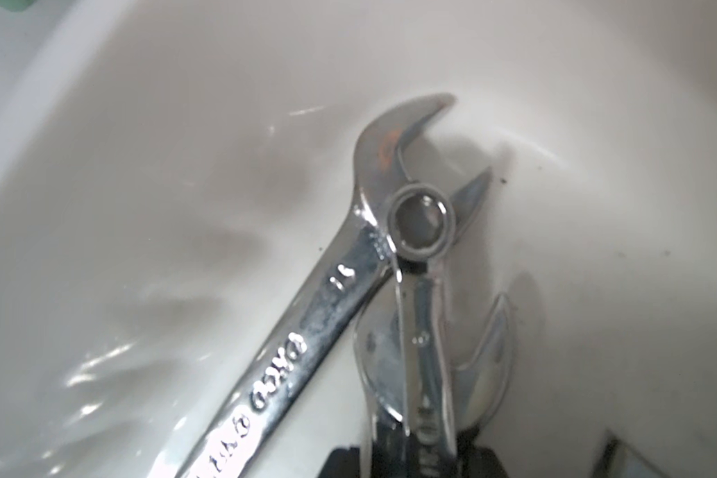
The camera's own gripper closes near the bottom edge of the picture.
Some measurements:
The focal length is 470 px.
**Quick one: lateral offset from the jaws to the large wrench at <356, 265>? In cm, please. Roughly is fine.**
Taken left-right from the claw, the large wrench at <356, 265> is located 1 cm left.

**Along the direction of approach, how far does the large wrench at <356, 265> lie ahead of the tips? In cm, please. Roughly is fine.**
The large wrench at <356, 265> lies ahead of the gripper tips, along the gripper axis, by 2 cm.

